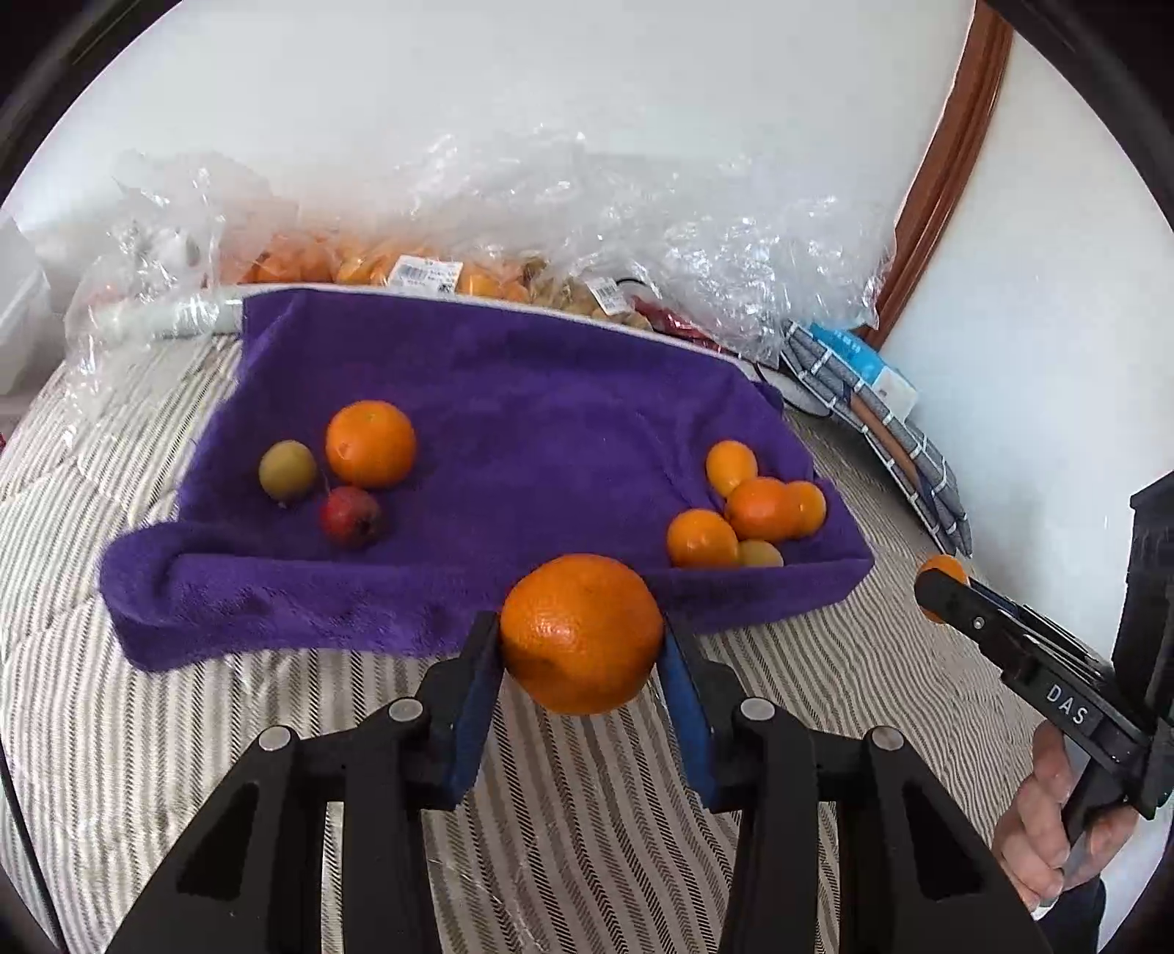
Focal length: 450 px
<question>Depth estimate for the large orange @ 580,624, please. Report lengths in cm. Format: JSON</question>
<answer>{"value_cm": 10.0}</answer>
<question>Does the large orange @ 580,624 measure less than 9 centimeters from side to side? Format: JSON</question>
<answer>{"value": true}</answer>
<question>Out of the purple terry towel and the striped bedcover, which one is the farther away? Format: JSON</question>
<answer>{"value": "purple terry towel"}</answer>
